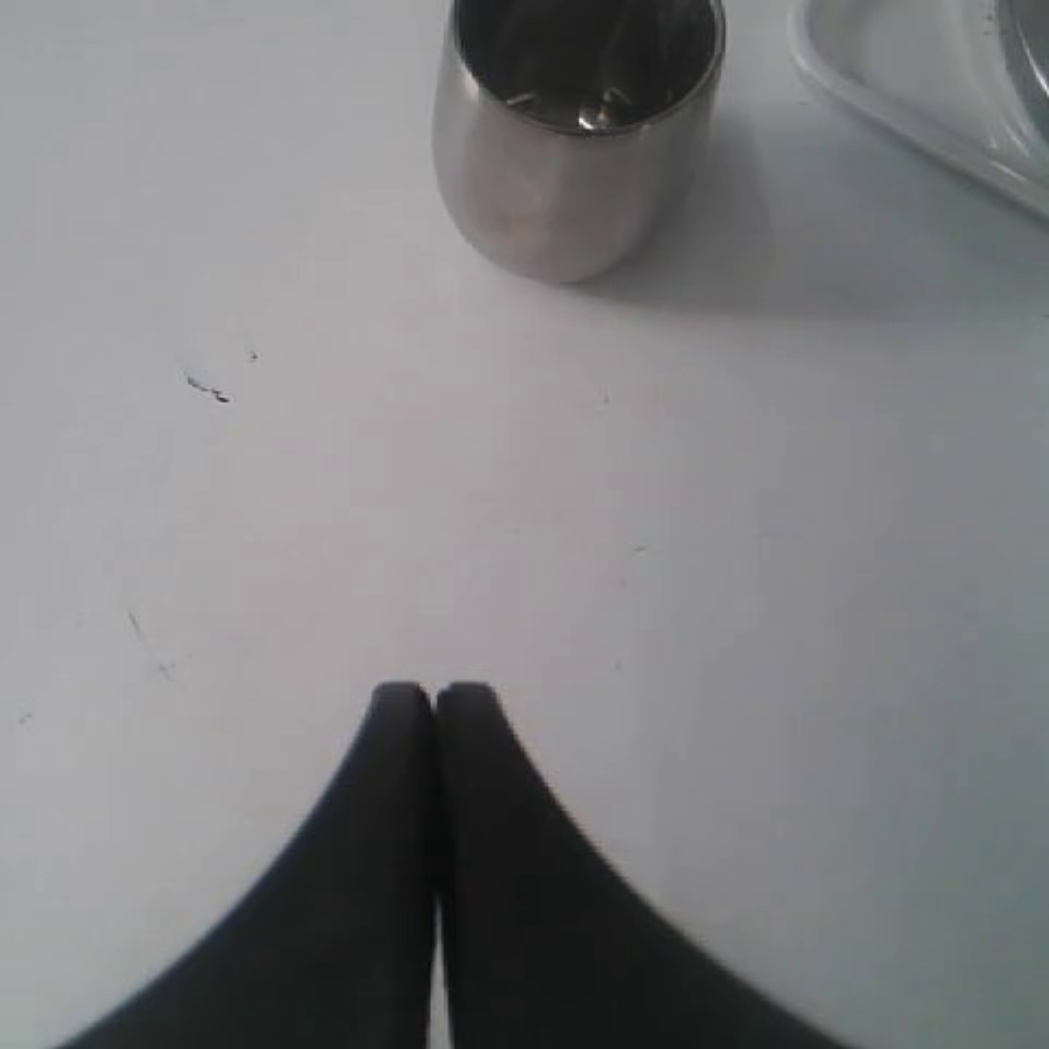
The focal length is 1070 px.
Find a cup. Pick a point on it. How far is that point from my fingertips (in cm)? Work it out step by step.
Where the fingertips would meet: pixel (431, 762), depth ≈ 12.0 cm
Cup: pixel (573, 108), depth ≈ 31.8 cm
Ahead = object depth - fingertip depth = 31.8 - 12.0 = 19.8 cm
Right of the fingertips ≈ 4.5 cm
Down from the fingertips ≈ -14.0 cm
Total distance = sqrt(ahead^2 + right^2 + down^2) = sqrt(19.8^2 + 4.5^2 + (-14.0)^2) = 24.7 cm
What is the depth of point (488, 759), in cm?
9.6
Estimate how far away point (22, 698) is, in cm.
27.1
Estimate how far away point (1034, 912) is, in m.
0.255
